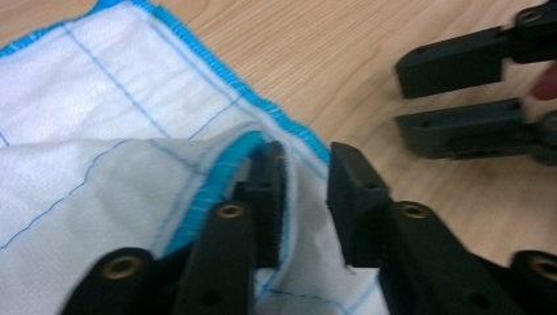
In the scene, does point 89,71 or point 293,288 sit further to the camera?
point 89,71

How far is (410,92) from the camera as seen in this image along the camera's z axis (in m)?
0.135

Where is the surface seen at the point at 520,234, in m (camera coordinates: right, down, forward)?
(0.106, 0.034, 0.124)

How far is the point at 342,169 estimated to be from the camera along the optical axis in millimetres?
84

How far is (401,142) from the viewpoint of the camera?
13.8cm

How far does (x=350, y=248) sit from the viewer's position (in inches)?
2.92

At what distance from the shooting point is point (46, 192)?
10.7 cm

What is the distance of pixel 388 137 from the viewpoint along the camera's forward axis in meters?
0.138

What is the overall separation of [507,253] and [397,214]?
91 millimetres

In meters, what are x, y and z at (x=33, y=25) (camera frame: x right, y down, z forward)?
(-0.123, -0.066, 0.142)

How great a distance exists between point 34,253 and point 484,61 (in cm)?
18.2

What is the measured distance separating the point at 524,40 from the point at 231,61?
125 mm

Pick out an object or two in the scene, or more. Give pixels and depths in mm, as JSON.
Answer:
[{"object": "white cloth", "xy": [99, 99], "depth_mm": 124}]

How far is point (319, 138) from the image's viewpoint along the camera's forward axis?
133 millimetres

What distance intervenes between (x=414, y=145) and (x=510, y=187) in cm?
6.2

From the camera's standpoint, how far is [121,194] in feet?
0.327

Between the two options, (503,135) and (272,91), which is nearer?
(503,135)
